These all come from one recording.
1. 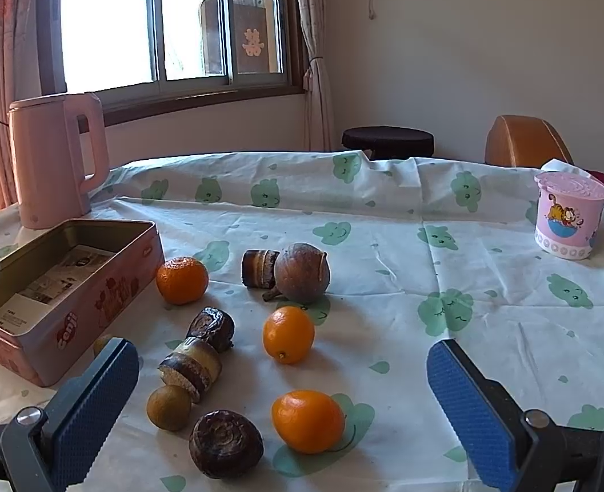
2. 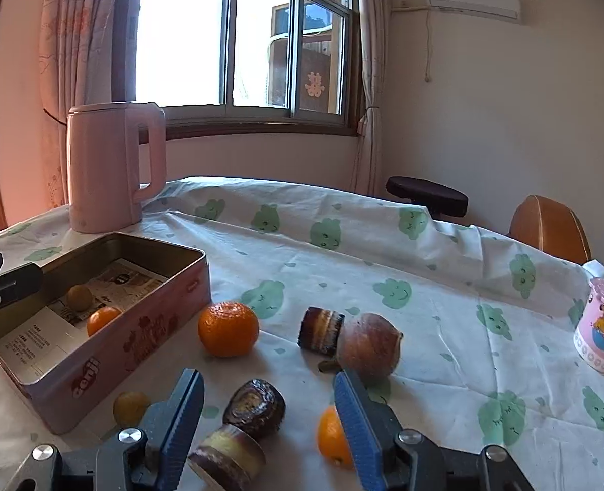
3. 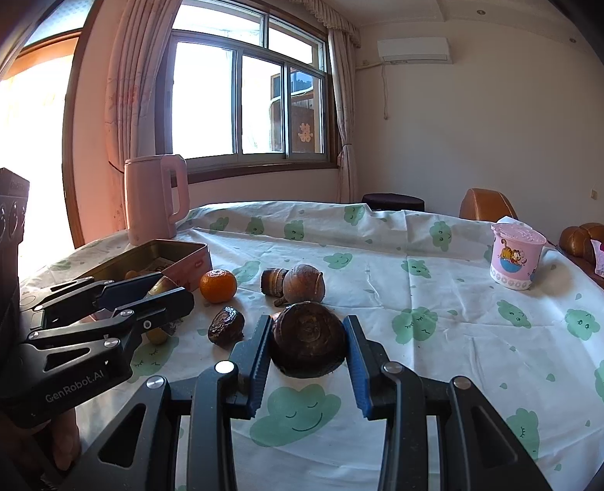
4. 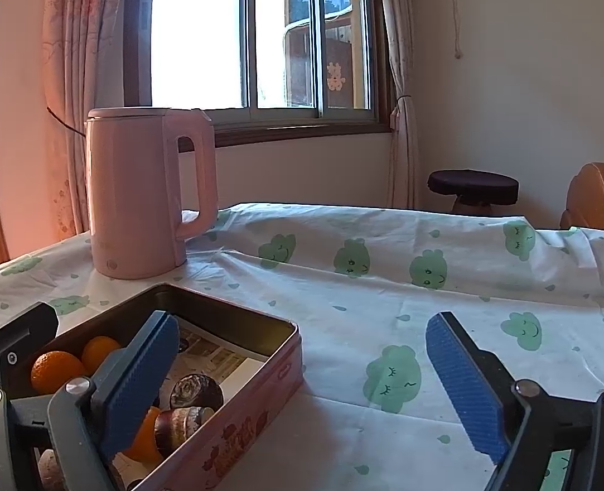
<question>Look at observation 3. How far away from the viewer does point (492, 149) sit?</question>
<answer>About 63.4 inches from the camera.</answer>
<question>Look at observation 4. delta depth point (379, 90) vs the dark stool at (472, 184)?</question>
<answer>Point (379, 90) is farther by 14.2 inches.</answer>
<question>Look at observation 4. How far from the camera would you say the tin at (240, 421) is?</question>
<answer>It's about 6.8 inches away.</answer>
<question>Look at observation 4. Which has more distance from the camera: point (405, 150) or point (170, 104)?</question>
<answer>That's point (405, 150).</answer>
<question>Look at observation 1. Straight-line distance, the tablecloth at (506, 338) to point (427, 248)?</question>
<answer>I get 6.1 inches.</answer>
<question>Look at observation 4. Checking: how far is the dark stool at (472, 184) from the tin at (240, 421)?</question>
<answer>It comes to 77.5 inches.</answer>
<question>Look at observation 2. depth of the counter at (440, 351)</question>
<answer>9.4 inches or so.</answer>
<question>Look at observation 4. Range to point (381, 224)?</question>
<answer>The depth is 16.5 inches.</answer>
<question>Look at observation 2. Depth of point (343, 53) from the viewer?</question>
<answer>79.5 inches, roughly.</answer>
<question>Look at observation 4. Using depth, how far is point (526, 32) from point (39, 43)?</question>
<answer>Roughly 105.7 inches in a straight line.</answer>
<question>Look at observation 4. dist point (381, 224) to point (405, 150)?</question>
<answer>roughly 78.6 inches</answer>
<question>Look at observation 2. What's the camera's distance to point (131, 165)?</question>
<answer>Looks like 17.1 inches.</answer>
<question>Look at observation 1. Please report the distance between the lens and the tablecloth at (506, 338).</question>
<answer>It's about 9.2 inches away.</answer>
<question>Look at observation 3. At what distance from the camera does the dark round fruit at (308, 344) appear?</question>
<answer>3.8 inches or so.</answer>
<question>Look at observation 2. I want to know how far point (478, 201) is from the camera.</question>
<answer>84.3 inches from the camera.</answer>
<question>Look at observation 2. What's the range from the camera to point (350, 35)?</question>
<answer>Approximately 77.7 inches.</answer>
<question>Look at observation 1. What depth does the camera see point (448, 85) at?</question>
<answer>That's 84.1 inches.</answer>
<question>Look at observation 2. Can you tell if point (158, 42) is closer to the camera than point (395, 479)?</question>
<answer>no</answer>
